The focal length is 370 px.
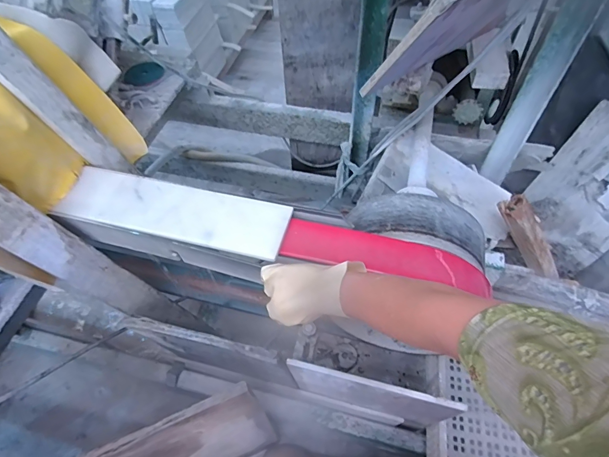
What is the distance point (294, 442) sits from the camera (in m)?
1.07

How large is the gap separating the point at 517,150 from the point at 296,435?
968mm

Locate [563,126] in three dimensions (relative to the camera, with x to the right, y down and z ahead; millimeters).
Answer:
(881, -346, 1276)

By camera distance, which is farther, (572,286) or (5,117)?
(572,286)

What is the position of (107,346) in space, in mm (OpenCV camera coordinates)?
(-590, 353, 1117)

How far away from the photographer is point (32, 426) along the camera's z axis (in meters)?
1.14

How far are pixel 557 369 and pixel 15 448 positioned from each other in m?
1.47

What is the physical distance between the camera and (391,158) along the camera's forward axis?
3.117 ft

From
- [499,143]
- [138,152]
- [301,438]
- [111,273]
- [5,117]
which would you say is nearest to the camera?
[5,117]

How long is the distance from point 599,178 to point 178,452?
1364 millimetres

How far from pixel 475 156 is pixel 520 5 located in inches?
17.41

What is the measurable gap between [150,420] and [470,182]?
3.851 feet

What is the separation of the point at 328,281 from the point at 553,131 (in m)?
1.25

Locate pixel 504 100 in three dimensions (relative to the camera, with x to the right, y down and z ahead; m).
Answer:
(0.557, -0.356, 1.042)

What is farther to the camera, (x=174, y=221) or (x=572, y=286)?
(x=572, y=286)

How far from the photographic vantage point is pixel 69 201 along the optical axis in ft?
2.06

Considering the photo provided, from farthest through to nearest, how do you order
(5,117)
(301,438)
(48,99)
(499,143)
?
(301,438) > (499,143) > (48,99) > (5,117)

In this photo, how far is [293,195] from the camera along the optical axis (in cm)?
152.3

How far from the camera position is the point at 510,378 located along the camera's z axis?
0.791 ft

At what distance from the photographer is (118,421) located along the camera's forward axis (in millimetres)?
1166

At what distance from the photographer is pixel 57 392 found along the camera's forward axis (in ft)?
3.98

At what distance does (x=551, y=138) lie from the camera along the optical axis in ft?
4.35

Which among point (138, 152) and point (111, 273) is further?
point (138, 152)
